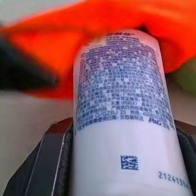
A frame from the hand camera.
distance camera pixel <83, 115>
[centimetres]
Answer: about 7.8 centimetres
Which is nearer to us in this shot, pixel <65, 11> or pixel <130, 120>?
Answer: pixel <130, 120>
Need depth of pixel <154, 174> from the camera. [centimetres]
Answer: about 6.0 centimetres
